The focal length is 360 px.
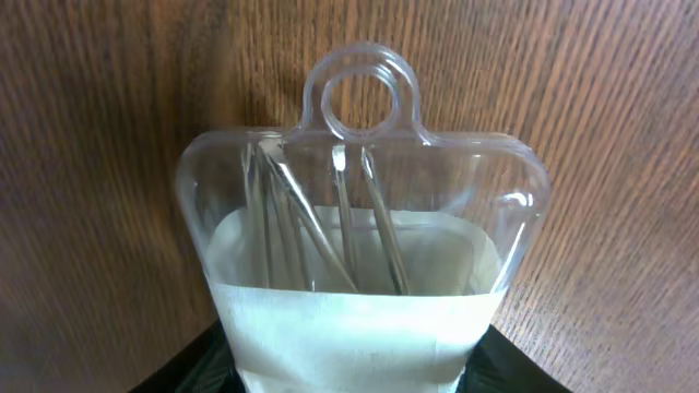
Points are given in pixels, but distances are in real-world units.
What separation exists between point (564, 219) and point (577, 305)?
0.036 metres

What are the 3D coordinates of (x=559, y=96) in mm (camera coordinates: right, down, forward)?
(52, -24, 85)

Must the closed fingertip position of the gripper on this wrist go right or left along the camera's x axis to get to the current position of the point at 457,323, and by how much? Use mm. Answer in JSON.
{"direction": "right", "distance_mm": 21}

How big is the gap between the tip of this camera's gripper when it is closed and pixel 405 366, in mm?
28

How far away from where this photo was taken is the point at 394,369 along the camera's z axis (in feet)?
0.229

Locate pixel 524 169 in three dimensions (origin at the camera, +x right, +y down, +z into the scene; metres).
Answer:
(0.047, -0.007, 0.093)

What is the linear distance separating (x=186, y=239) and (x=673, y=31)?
0.135 meters

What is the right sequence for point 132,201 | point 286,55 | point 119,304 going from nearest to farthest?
point 286,55, point 132,201, point 119,304

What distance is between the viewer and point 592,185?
3.77 inches

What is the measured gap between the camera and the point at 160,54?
82 mm

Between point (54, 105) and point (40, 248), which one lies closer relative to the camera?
point (54, 105)

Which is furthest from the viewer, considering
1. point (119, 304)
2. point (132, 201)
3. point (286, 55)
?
point (119, 304)

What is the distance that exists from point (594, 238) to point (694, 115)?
0.127 ft

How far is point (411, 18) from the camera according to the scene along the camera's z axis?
0.255ft

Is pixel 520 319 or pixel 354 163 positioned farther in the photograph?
pixel 520 319

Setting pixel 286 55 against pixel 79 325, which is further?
pixel 79 325

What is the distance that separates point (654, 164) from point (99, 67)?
0.467 feet

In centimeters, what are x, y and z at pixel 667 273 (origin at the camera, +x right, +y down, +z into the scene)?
(10.0, 2.4, 10.9)

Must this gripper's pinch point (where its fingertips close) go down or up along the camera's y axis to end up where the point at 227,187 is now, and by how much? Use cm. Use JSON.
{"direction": "up", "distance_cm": 3.7}

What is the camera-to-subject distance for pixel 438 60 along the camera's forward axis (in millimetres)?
82

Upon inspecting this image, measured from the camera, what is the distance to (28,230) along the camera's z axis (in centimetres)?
10.9

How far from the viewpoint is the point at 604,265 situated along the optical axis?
0.108m

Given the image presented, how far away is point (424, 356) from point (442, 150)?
0.049 meters

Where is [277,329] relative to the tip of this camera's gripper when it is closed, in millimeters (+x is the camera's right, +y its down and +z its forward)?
(-13, -8, -25)

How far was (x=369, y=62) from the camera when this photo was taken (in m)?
0.082

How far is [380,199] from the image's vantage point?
3.77 inches

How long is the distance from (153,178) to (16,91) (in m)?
0.037
